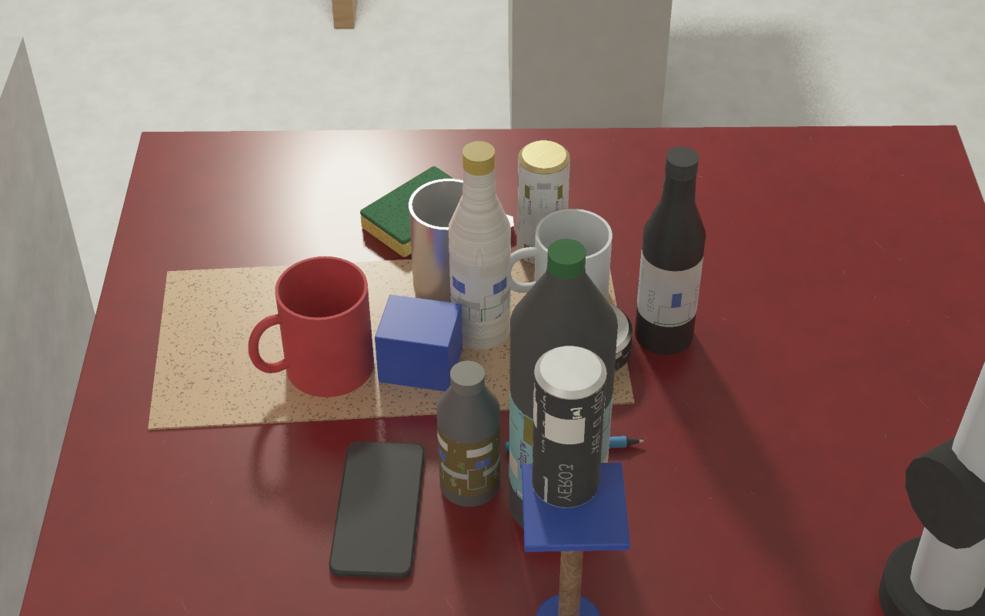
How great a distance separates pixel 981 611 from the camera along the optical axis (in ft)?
4.211

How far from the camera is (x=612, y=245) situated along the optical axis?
166.6 cm

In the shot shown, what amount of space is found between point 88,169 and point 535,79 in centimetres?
92.0

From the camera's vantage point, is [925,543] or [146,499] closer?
[925,543]

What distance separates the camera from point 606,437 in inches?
52.03

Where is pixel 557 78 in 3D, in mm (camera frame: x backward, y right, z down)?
(-2931, 124, -439)

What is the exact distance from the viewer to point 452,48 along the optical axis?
11.089 feet

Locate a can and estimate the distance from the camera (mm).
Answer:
(540, 188), 1560 mm

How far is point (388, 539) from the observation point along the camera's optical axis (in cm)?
137.3

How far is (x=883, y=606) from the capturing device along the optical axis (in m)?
1.317

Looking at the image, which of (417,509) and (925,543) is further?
(417,509)

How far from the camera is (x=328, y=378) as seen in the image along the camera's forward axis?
1.486 metres

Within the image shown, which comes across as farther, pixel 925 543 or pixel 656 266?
pixel 656 266

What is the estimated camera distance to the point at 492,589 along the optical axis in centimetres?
134.4

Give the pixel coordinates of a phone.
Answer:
[378, 510]

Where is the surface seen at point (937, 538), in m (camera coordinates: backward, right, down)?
(-1.219, 0.354, 0.183)

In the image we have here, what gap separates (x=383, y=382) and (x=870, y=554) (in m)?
0.492

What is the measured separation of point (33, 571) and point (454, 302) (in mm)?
470

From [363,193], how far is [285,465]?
40.0cm
